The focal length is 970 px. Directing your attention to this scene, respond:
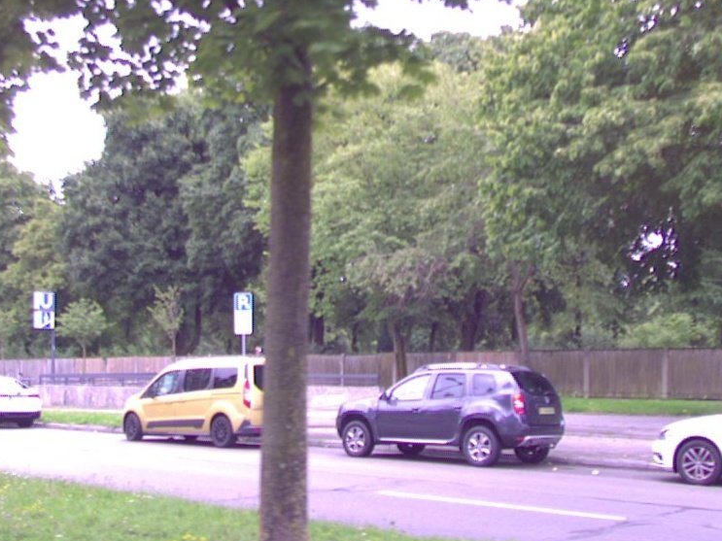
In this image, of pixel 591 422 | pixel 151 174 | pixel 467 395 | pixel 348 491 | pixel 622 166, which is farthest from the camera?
pixel 151 174

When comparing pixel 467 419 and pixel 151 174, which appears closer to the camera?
pixel 467 419

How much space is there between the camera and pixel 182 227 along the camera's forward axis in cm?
5840

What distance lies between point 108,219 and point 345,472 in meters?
46.2

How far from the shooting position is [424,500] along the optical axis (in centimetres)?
1085

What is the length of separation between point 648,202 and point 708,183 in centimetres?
579

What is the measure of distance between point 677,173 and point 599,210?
293 centimetres

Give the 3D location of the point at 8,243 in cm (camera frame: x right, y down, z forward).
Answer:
(-2635, -195, 7240)

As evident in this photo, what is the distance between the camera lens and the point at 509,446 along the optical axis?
15462mm

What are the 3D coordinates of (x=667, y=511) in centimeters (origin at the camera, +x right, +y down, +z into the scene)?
(327, 250, 1023)

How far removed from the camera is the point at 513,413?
15.4 m

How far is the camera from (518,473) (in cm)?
1497

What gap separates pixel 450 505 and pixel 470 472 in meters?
4.83

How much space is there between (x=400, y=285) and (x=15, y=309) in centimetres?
4492

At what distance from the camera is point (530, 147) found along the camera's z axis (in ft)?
62.6

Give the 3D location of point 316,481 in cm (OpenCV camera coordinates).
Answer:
(-61, 277, 1294)

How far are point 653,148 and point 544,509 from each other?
949 centimetres

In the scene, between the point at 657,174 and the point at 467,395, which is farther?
the point at 657,174

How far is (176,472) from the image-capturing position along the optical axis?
14.1m

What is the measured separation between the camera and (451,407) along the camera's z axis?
16055 millimetres

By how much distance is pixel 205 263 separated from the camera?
5306 cm

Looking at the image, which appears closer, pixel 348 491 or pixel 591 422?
pixel 348 491

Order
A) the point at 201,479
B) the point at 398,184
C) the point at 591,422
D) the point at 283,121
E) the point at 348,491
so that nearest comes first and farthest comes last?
the point at 283,121 → the point at 348,491 → the point at 201,479 → the point at 591,422 → the point at 398,184
